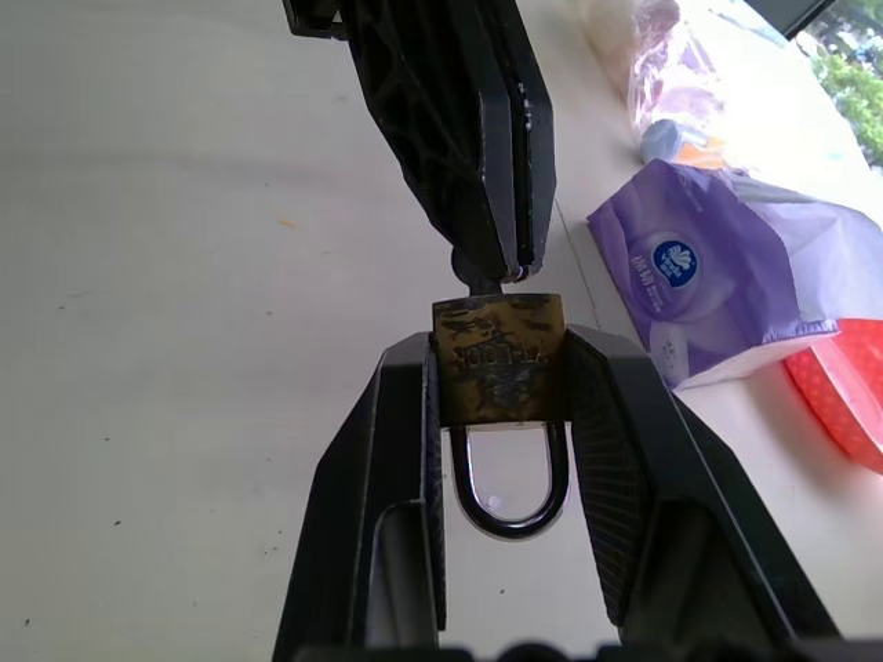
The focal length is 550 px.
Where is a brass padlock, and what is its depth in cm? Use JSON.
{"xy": [498, 341], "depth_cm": 9.5}
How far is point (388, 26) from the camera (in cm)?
10.3
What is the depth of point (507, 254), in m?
0.108
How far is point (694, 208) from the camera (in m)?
0.279
